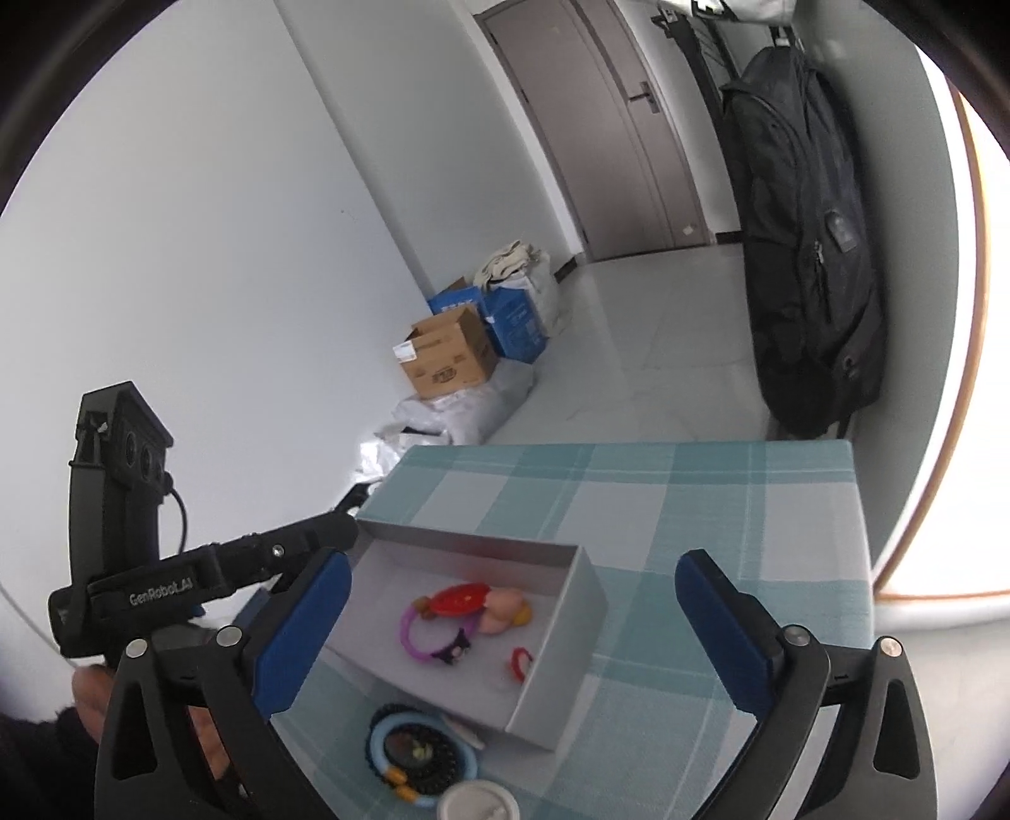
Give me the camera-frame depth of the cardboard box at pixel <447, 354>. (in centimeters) It's roughly 116.5 cm from the lens.
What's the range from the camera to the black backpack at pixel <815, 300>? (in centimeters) About 27.5 cm.
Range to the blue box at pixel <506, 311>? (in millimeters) Roughly 1342 mm.
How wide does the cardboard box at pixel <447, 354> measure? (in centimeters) Approximately 29.1 cm.
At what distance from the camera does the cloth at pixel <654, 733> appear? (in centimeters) Somewhere near 13.8 cm.
